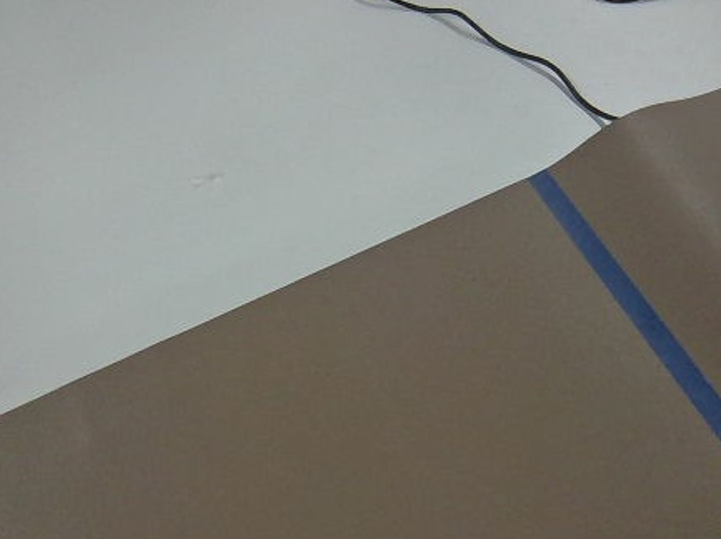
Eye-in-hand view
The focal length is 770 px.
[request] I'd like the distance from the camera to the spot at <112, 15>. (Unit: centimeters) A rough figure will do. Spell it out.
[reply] seventy centimetres
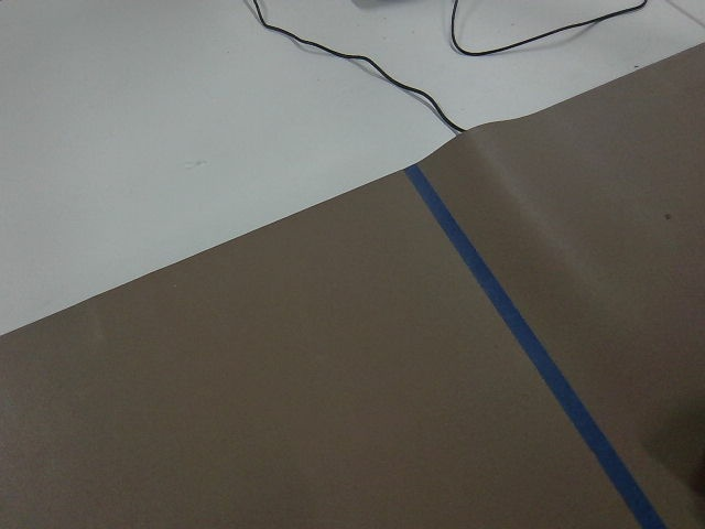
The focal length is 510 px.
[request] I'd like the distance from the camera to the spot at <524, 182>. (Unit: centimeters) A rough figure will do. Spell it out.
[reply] thirty-four centimetres
